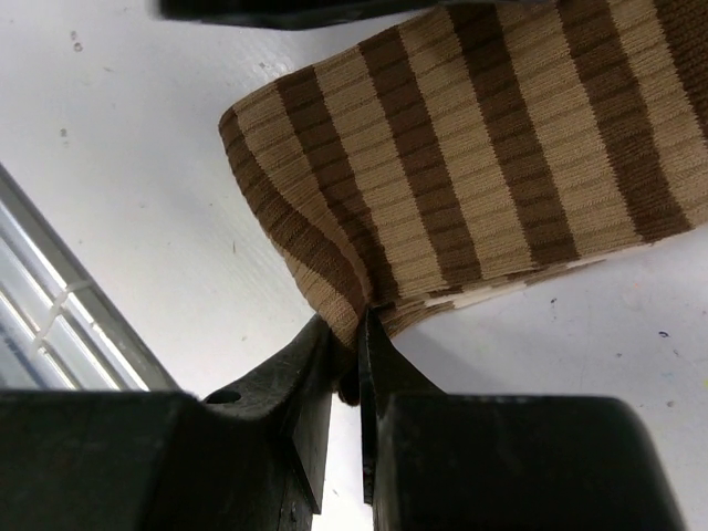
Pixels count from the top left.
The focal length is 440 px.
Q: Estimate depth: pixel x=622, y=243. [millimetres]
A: Pixel x=622, y=243 sits about 118 millimetres away.
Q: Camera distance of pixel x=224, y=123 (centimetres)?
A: Maybe 14.1 centimetres.
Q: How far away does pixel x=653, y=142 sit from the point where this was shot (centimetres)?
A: Approximately 11.0 centimetres.
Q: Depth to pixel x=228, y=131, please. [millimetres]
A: Roughly 141 millimetres from the viewpoint.
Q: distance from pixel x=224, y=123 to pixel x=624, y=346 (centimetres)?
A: About 14.3 centimetres.
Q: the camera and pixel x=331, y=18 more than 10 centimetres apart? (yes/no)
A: no
